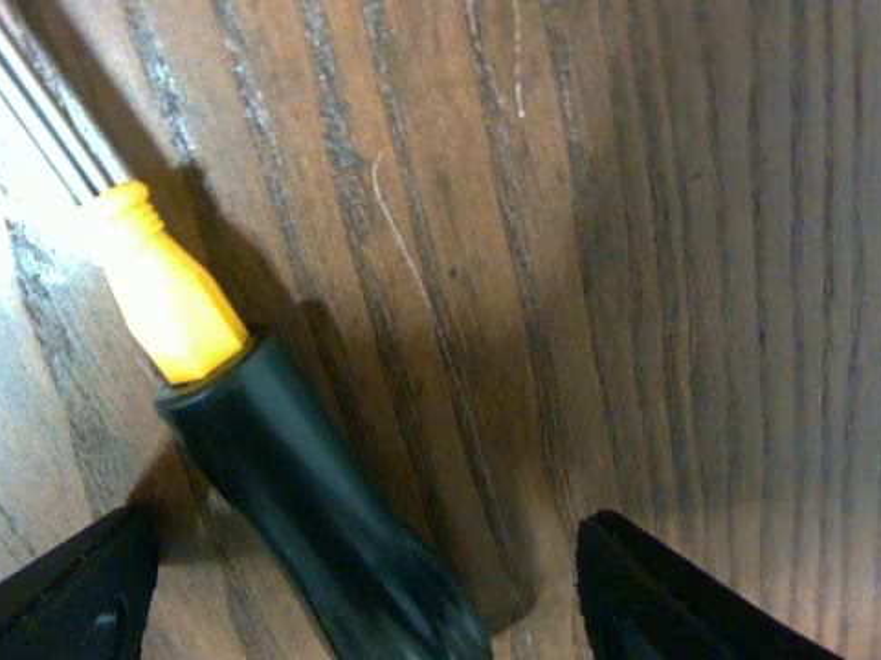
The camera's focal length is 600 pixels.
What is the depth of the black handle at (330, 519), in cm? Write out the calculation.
Real size ≈ 1.5 cm
Edges: (279, 557), (372, 488)
Size in pixels = √((372 - 279)² + (557 - 488)²) = 116 px
Depth = focal length × real size / size in pixels = 600 × 1.5 / 116 = 7.8 cm
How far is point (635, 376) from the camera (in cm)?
9.5
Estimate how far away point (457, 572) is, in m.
0.11
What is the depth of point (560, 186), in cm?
8.2
